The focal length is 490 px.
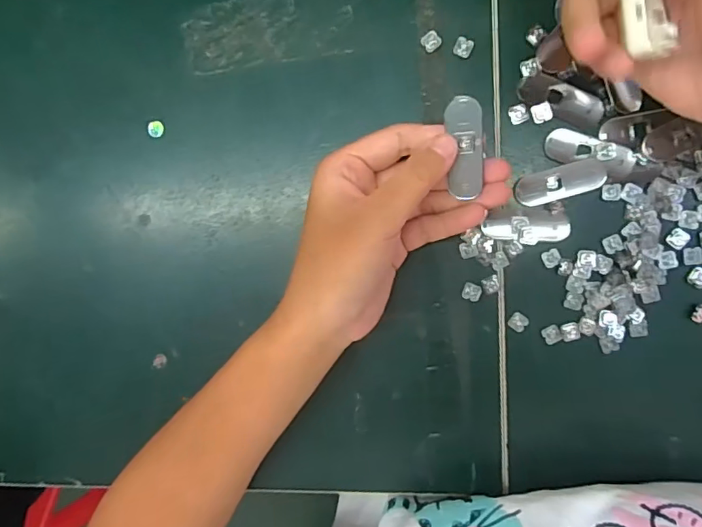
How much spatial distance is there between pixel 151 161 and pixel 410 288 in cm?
18.7

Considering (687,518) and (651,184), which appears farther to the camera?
(651,184)

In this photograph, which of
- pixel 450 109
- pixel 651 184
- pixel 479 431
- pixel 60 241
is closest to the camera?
pixel 450 109

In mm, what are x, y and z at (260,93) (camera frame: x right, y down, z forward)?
(-56, -106, 307)

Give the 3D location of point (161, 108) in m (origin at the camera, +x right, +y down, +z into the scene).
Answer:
(-0.122, -0.100, 0.318)

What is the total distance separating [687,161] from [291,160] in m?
0.230

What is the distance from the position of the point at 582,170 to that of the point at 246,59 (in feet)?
0.701

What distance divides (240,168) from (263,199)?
25 mm

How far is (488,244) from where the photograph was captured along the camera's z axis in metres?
0.297

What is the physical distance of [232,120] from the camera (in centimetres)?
31.2

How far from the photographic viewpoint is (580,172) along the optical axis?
0.932 ft

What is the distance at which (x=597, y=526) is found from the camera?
25.9cm

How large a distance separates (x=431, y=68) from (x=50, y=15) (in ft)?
0.823

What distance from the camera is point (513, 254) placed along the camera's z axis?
0.297 m

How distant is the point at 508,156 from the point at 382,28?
0.352ft

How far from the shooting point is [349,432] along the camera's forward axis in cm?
31.9

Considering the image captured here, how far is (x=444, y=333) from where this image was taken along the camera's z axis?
30.8 cm

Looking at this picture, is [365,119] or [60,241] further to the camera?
[60,241]

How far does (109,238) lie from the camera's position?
33.4cm

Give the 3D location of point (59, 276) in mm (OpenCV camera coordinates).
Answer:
(-203, 9, 343)

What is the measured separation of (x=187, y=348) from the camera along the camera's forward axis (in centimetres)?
33.2

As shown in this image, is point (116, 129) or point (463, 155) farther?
point (116, 129)

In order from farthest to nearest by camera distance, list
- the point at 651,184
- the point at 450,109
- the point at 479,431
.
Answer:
the point at 479,431
the point at 651,184
the point at 450,109
